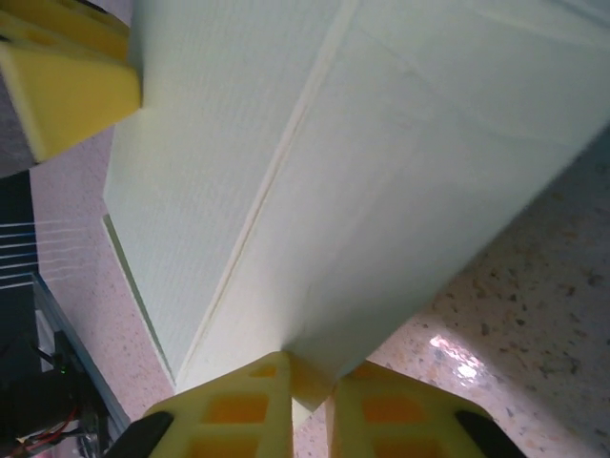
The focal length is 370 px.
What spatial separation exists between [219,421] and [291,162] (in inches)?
2.09

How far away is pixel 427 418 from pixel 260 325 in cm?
5.0

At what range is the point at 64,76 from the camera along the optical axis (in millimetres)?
111

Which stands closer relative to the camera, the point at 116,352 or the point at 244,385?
the point at 244,385

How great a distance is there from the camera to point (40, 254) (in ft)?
1.926

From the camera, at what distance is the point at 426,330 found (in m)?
0.106

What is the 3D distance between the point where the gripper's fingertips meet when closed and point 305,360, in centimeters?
1.1

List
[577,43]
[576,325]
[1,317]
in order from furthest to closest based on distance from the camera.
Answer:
[1,317] → [576,325] → [577,43]

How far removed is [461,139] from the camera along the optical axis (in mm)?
62

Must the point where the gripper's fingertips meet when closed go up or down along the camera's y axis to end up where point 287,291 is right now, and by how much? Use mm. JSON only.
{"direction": "up", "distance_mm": 21}

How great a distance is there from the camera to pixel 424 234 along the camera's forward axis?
6.7cm

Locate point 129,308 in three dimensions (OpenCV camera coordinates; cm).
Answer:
(-14.0, 6.0, 29.3)

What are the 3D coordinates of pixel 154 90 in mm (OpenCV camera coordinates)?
(-53, -50, 130)

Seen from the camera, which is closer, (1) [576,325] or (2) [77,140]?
(1) [576,325]

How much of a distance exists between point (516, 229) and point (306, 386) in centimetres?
6.0

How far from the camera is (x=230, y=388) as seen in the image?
72 mm

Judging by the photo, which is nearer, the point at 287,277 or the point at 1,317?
the point at 287,277

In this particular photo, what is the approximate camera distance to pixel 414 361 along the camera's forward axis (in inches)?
4.33

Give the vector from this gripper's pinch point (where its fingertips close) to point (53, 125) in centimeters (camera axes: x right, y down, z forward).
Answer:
(-8.0, -6.8, 2.1)

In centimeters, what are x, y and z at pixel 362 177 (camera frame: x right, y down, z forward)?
(1.1, -1.0, 7.1)

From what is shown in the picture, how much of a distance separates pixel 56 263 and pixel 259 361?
526mm

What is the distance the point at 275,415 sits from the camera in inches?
2.48

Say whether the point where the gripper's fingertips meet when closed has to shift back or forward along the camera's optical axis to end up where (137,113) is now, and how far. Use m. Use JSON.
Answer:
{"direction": "forward", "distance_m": 0.049}

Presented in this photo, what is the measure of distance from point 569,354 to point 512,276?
2.0 cm

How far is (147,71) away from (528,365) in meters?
0.147

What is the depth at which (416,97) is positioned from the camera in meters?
0.064

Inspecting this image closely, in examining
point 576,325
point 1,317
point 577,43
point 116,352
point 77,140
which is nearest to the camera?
point 577,43
